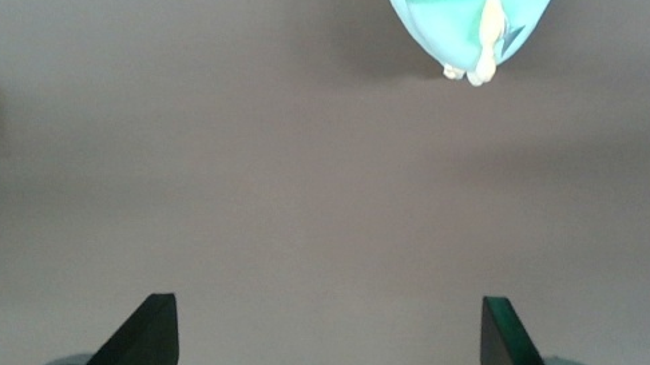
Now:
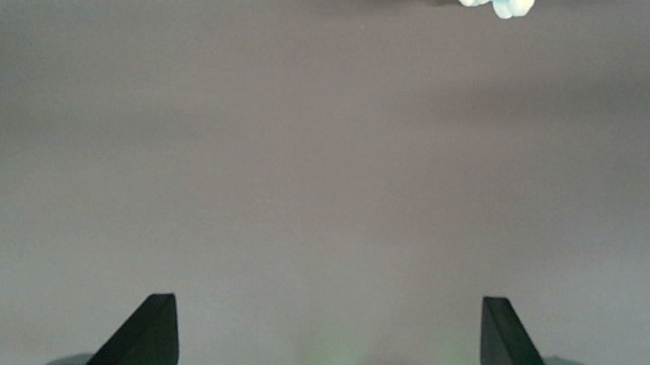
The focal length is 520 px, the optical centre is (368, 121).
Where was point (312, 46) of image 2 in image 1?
[319, 115]
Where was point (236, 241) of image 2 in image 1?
[247, 298]
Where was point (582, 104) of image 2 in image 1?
[561, 165]
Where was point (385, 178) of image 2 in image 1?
[386, 236]
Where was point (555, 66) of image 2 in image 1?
[534, 130]
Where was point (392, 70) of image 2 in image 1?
[389, 136]
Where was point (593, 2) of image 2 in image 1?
[562, 74]
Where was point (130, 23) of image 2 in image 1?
[162, 97]
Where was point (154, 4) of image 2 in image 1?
[184, 81]
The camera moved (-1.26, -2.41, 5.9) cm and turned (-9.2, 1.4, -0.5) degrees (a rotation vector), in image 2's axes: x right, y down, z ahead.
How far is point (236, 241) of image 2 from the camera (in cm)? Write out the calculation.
Same point in image 1: (247, 298)
Lens distortion: small
Corrected for the turn = (247, 298) rotated by (9.2, -1.4, 0.5) degrees = (237, 209)
Shift in y = 209 - 241 = -32 px
Pixels from centre = 209 - 121 = 88 px
Depth = (focal length * move down - pixels from centre * move ahead) / shift = (520 * (-2.41) - 88 * 5.9) / (-32) = (-1253.2 - 519.2) / (-32) = -1772.4 / (-32) = 55.4 cm
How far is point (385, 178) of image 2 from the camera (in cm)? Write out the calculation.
Same point in image 1: (386, 236)
Lens distortion: small
Corrected for the turn = (386, 236) rotated by (9.2, -1.4, 0.5) degrees = (372, 151)
Shift in y = 151 - 178 = -27 px
Pixels from centre = 151 - 121 = 30 px
Depth = (focal length * move down - pixels from centre * move ahead) / shift = (520 * (-2.41) - 30 * 5.9) / (-27) = (-1253.2 - 177) / (-27) = -1430.2 / (-27) = 53.0 cm
